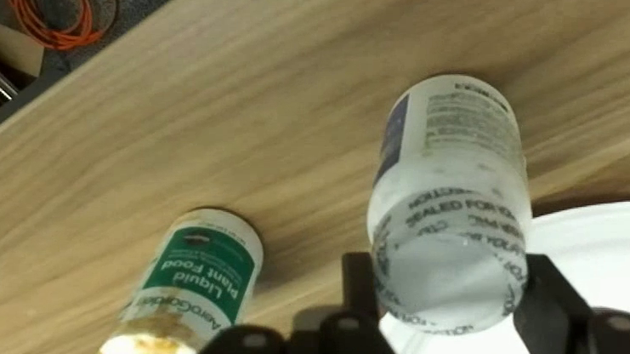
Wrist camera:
1. Can the hand, opened 3 centimetres, get around the white plastic bottle at (451, 202)? (Y/N)
N
2. Given the green label at (205, 265) and the white plastic bottle at (451, 202), return the one farther from the camera.
the green label
